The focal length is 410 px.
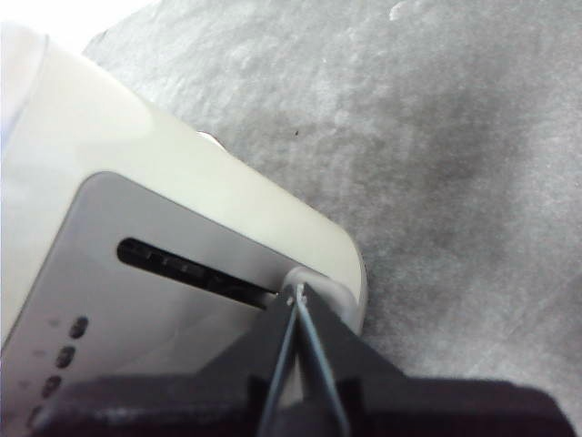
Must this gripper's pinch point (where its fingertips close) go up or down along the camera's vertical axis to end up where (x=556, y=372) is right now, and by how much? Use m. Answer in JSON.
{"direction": "down", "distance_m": 0.028}

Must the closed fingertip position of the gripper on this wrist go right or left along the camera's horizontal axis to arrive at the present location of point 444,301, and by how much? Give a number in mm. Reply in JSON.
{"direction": "right", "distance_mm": 66}

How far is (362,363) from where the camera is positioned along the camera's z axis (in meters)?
0.08

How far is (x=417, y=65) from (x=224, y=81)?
21.4 cm

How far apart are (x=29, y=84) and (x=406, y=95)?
0.20 meters

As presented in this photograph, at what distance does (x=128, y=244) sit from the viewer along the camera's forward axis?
0.12 m

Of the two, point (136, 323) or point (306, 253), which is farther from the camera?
point (306, 253)

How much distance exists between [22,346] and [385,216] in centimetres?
17.5

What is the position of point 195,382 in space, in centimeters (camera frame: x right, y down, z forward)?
(-1.4, 2.3, 5.7)

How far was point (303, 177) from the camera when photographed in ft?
0.92

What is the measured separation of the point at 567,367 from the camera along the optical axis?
15.2cm

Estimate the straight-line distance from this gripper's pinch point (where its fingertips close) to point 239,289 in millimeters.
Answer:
30

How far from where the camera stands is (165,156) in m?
0.12

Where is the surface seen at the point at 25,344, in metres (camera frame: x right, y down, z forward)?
(-0.064, 0.030, 0.096)

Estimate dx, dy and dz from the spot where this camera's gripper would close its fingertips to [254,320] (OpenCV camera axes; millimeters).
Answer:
(-17, 7, 21)

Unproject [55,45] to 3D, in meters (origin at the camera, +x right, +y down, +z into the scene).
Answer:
(-0.062, -0.044, 0.105)

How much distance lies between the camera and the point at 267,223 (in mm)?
150

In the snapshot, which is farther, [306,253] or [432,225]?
[432,225]

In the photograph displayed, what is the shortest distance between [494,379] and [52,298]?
0.523 ft

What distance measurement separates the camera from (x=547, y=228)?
174 millimetres

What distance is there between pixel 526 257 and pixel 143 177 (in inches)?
6.10

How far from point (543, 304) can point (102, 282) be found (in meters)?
0.16

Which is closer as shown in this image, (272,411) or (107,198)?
(272,411)

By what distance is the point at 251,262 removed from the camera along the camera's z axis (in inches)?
5.57

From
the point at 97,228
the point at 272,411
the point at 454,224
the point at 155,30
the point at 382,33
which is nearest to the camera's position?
the point at 272,411

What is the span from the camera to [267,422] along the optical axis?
0.08 m

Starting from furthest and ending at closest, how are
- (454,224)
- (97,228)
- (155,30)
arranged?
(155,30) > (454,224) > (97,228)
